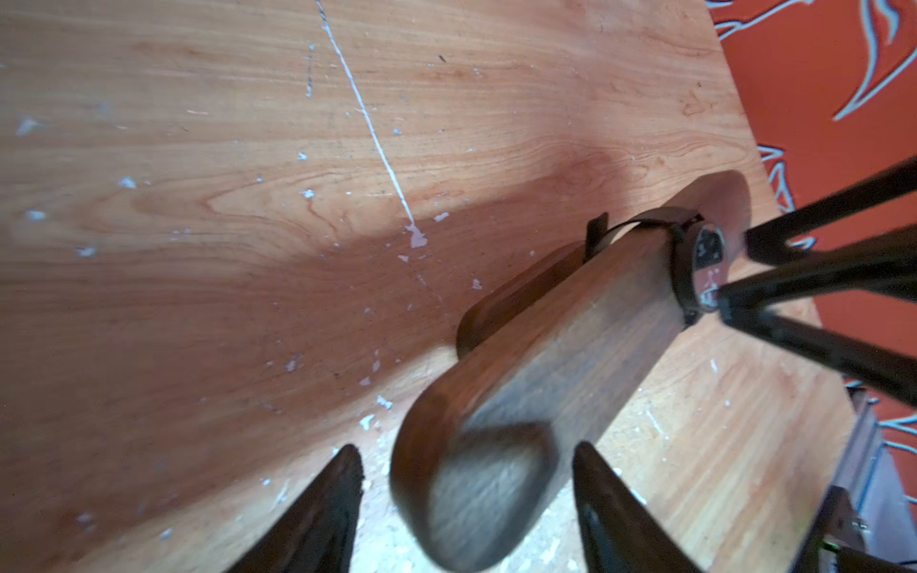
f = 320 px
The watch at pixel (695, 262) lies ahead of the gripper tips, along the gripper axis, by 63 mm.
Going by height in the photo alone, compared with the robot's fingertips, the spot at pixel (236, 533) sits lower.
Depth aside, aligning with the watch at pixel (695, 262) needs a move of 99 mm to the right and 31 mm up.
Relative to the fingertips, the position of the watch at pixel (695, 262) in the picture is higher.
